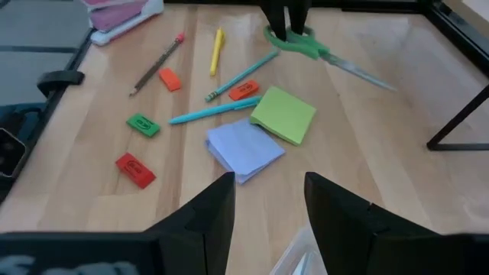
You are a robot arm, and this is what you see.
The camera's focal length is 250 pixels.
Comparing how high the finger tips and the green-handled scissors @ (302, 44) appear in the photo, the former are lower.
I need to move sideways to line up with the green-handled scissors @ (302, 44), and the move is 0.059 m right.
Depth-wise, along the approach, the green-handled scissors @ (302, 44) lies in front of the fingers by 0.226 m.
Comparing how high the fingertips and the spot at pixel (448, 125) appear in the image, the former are lower.
